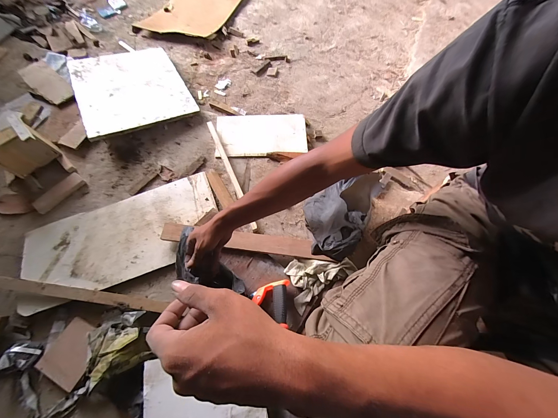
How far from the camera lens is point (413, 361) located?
0.558ft

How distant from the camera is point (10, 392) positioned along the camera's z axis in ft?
1.86

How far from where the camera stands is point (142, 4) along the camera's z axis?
49.99 inches

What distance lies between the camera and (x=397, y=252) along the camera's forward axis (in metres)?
0.30

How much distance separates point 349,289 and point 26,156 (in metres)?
1.04

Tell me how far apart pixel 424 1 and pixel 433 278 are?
1.85 metres

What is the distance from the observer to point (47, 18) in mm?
1163

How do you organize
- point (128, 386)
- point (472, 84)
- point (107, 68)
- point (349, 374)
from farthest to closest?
point (107, 68) → point (128, 386) → point (472, 84) → point (349, 374)

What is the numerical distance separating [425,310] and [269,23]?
146.7cm

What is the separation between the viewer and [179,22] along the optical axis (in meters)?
1.17

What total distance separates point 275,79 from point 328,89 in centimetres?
24.3

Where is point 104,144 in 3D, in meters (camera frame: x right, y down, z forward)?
(-0.624, -0.231, 0.842)

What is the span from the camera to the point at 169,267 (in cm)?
67.2

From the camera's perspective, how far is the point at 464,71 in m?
0.18

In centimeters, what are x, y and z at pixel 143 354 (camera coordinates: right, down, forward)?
(-32.8, 35.3, 56.8)

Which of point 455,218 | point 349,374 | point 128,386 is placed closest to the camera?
point 349,374

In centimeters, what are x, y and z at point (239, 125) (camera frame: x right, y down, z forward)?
(-15.2, -31.9, 90.1)

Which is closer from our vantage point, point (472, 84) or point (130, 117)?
point (472, 84)

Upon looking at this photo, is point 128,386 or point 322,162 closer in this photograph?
point 322,162

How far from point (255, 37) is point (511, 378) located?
1435mm

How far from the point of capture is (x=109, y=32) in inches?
46.31

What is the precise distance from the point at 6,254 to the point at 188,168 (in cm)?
57.2
